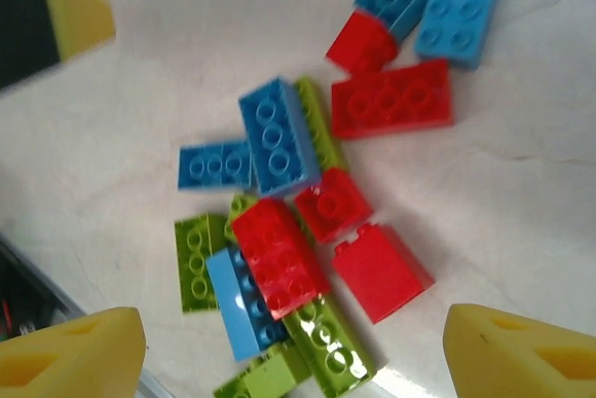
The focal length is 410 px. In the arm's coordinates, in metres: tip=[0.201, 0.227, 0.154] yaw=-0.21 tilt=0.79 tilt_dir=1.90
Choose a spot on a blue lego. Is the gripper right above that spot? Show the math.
Blue lego: at (253, 331)
Spot straight below the gripper: (405, 288)
Offset right in the image ≈ -0.088 m
Offset up in the image ≈ -0.026 m
Image right, in the arm's axes = (cos(yaw), sin(yaw)) = (cos(-0.21), sin(-0.21)) = (0.978, -0.208)
Image up, in the arm's axes = (-sin(yaw), cos(yaw)) = (0.208, 0.978)
Move = offset right × image right + offset up × image up = -0.088 × (0.978, -0.208) + (-0.026) × (0.208, 0.978) = (-0.091, -0.007) m
Goal = tip + move = (0.201, 0.227) + (-0.091, -0.007) = (0.110, 0.220) m
Distance to move = √((-0.091)² + (-0.007)²) = 0.091 m
Lined up (within 0.02 m)? 0.091 ≥ 0.02, so no
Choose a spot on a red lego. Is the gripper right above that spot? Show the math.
Red lego: at (378, 267)
Spot straight below the gripper: (405, 288)
Offset right in the image ≈ -0.012 m
Offset up in the image ≈ 0.010 m
Image right, in the arm's axes = (cos(yaw), sin(yaw)) = (cos(-0.21), sin(-0.21)) = (0.978, -0.208)
Image up, in the arm's axes = (-sin(yaw), cos(yaw)) = (0.208, 0.978)
Move = offset right × image right + offset up × image up = -0.012 × (0.978, -0.208) + 0.010 × (0.208, 0.978) = (-0.010, 0.012) m
Goal = tip + move = (0.201, 0.227) + (-0.010, 0.012) = (0.191, 0.239) m
Distance to move = √((-0.010)² + 0.012²) = 0.016 m
Lined up (within 0.02 m)? 0.016 < 0.02, so yes
